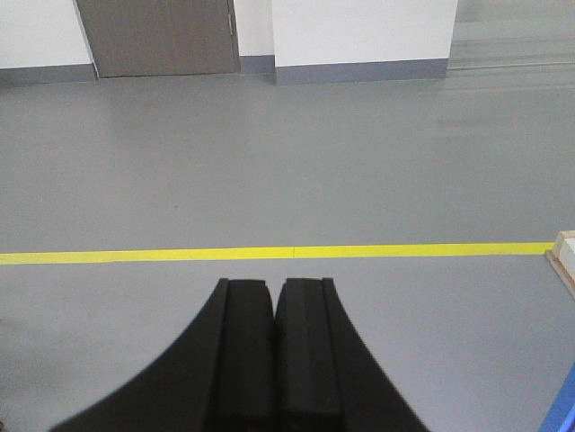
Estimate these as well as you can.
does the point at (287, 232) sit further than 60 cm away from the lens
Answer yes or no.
yes
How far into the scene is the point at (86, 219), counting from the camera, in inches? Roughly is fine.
The point at (86, 219) sits 66 in from the camera.
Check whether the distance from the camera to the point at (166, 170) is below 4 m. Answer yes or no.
yes
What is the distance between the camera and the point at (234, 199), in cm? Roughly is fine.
From where the picture was taken, the point at (234, 199) is about 170 cm away.
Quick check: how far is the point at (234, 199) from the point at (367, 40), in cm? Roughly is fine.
The estimated distance from the point at (367, 40) to the point at (234, 199) is 131 cm.
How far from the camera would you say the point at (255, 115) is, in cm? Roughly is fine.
The distance between the lens and the point at (255, 115) is 231 cm.
